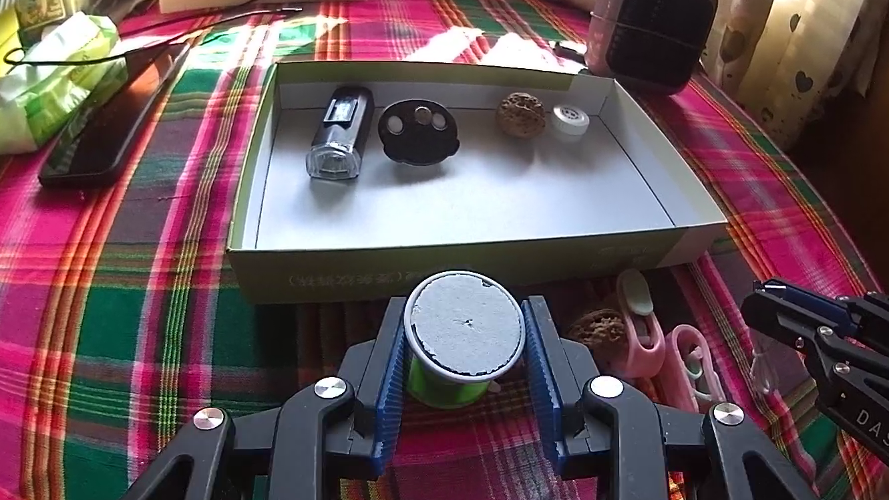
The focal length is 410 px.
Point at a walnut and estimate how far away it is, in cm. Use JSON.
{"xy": [520, 112], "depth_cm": 25.0}
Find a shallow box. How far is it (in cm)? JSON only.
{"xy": [466, 212], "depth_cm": 21.3}
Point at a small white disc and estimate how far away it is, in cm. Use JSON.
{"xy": [568, 121], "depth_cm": 26.0}
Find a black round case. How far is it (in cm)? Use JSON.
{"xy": [418, 132], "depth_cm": 22.6}
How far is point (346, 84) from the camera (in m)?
0.24
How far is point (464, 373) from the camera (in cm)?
9.9
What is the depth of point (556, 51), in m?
0.39
